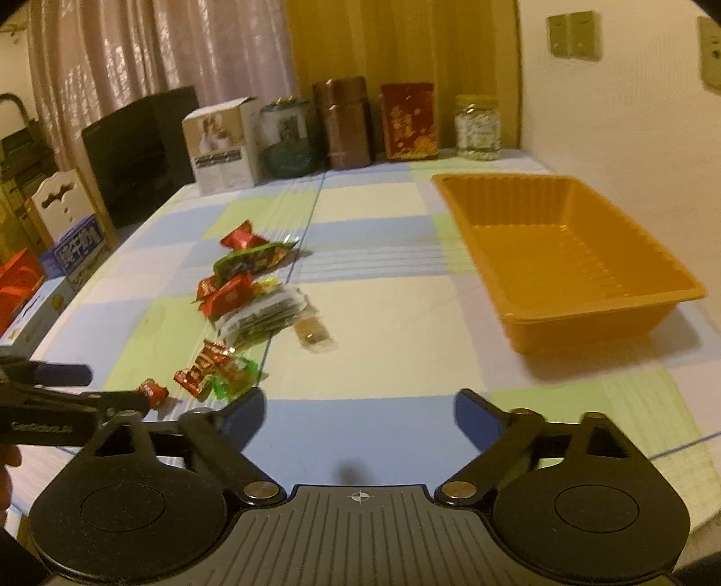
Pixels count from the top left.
Quick one: point column 344, row 335 or point column 393, row 462, which is farther out from the camera?
Probably point column 344, row 335.
What is the depth value of point column 344, row 329 (inches)?
About 11.5 inches.
How far off is point column 403, row 416 from whoever took this picture (inches)?
About 8.6 inches.
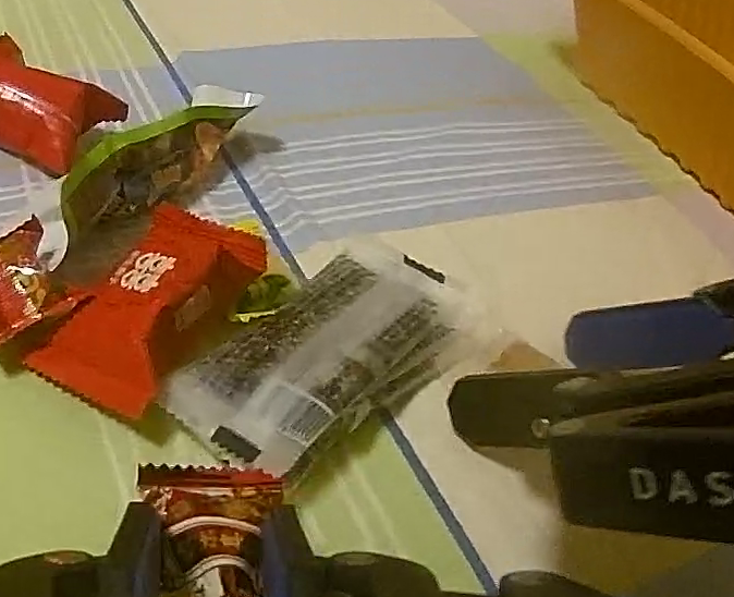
Quick one: point column 72, row 64 or point column 242, row 105, which is farther out from the camera?
Probably point column 72, row 64.
What is the depth value of point column 356, row 577 (inches)?
About 4.1 inches.
How far off is point column 376, row 57 from whoever took this picture (inches)?
About 15.3 inches.
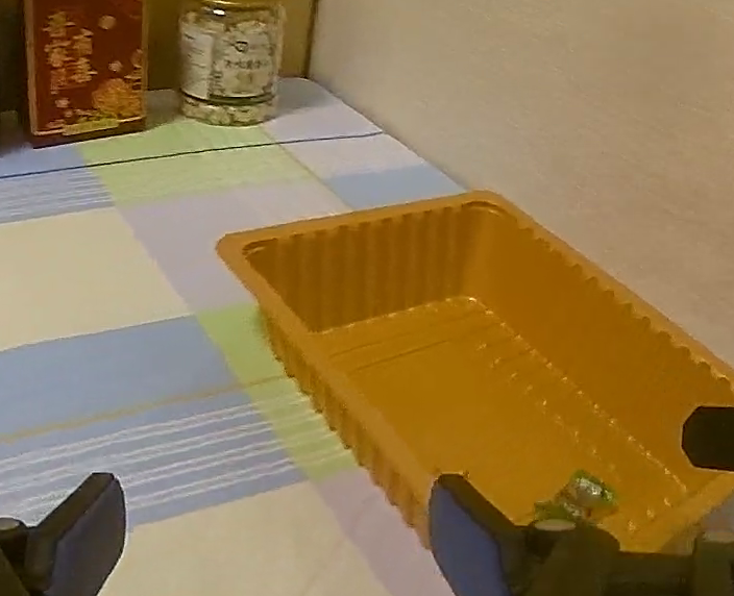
Quick one: point column 325, row 192 or point column 552, row 543, which is farther out from the camera?
Probably point column 325, row 192.
What is the depth value of point column 179, row 280 (inches)?
About 19.7 inches.
How far off is point column 703, row 572 from whoever took this picture (inches)?
About 3.3 inches.
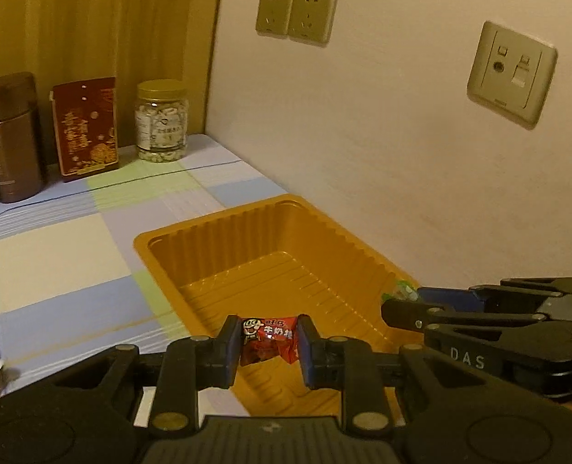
Quick one: point column 369, row 27 or point column 319, row 100, which is farther out from the camera?
Probably point column 319, row 100.
What is the depth value of point column 434, row 71 (inches)?
About 12.9 inches.
How far off is point column 502, row 96 from whoever took this picture (inches)?
About 10.9 inches.
